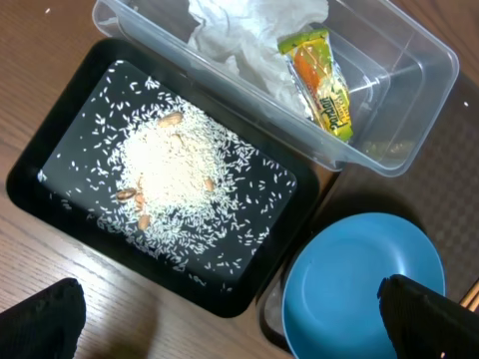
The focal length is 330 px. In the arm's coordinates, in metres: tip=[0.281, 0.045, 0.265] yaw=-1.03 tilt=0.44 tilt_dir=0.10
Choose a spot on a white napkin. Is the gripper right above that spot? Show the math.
White napkin: pixel (239, 31)
Spot straight below the gripper: (180, 196)
Gap right in the image: about 0.059 m
Gap up in the image: about 0.174 m
Image right, in the arm's axes = (cos(yaw), sin(yaw)) = (cos(-1.03), sin(-1.03)) = (0.515, -0.857)
Image up, in the arm's axes = (-sin(yaw), cos(yaw)) = (0.857, 0.515)
Move = gap right * image right + gap up * image up = 0.059 * (0.515, -0.857) + 0.174 * (0.857, 0.515) = (0.180, 0.039) m
New position = tip + move = (0.281, 0.045) + (0.180, 0.039) = (0.461, 0.084) m
Length of the move = sqrt(0.180^2 + 0.039^2) = 0.184 m
Lined up (within 0.02 m)? 0.184 >= 0.02, so no
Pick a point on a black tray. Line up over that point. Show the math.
Black tray: pixel (42, 200)
Spot straight below the gripper: (180, 196)
Gap right in the image: about -0.143 m
Gap up in the image: about -0.004 m
Image right, in the arm's axes = (cos(yaw), sin(yaw)) = (cos(-1.03), sin(-1.03)) = (0.515, -0.857)
Image up, in the arm's axes = (-sin(yaw), cos(yaw)) = (0.857, 0.515)
Move = gap right * image right + gap up * image up = -0.143 * (0.515, -0.857) + (-0.004) * (0.857, 0.515) = (-0.077, 0.120) m
New position = tip + move = (0.281, 0.045) + (-0.077, 0.120) = (0.204, 0.165) m
Length of the move = sqrt((-0.077)^2 + 0.120^2) = 0.143 m
Lined up to begin with (within 0.02 m)? 0.143 >= 0.02, so no
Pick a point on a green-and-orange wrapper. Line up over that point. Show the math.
Green-and-orange wrapper: pixel (305, 49)
Spot straight below the gripper: (180, 196)
Gap right in the image: about 0.123 m
Gap up in the image: about 0.155 m
Image right, in the arm's axes = (cos(yaw), sin(yaw)) = (cos(-1.03), sin(-1.03)) = (0.515, -0.857)
Image up, in the arm's axes = (-sin(yaw), cos(yaw)) = (0.857, 0.515)
Move = gap right * image right + gap up * image up = 0.123 * (0.515, -0.857) + 0.155 * (0.857, 0.515) = (0.196, -0.026) m
New position = tip + move = (0.281, 0.045) + (0.196, -0.026) = (0.477, 0.019) m
Length of the move = sqrt(0.196^2 + (-0.026)^2) = 0.198 m
Lined up to begin with (within 0.02 m)? 0.198 >= 0.02, so no
